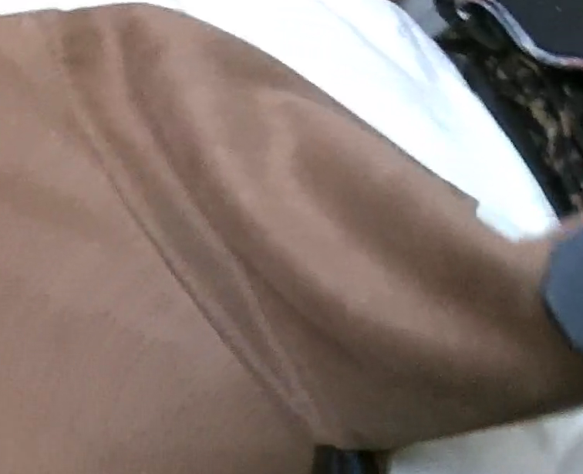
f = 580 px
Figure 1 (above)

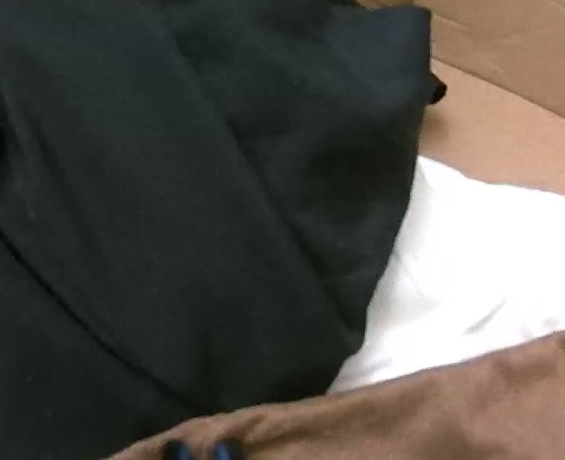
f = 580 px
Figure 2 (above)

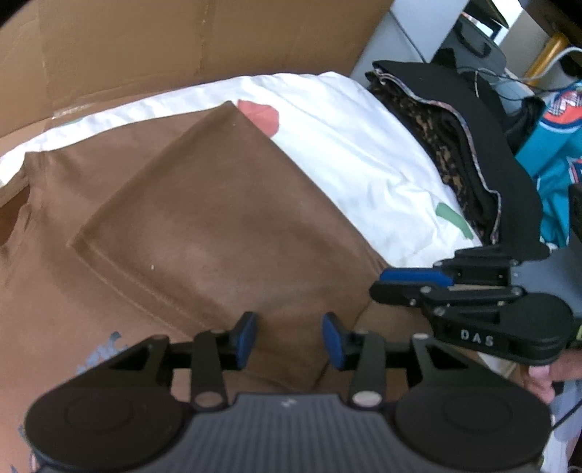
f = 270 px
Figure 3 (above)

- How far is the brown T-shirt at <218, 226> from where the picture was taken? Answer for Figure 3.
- Roughly 17.1 cm.
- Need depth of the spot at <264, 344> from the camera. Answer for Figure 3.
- Roughly 15.2 cm.
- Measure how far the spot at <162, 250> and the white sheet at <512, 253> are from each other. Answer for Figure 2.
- Roughly 16.4 cm.
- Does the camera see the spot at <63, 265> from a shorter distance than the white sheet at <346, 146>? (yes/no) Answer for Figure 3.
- Yes.
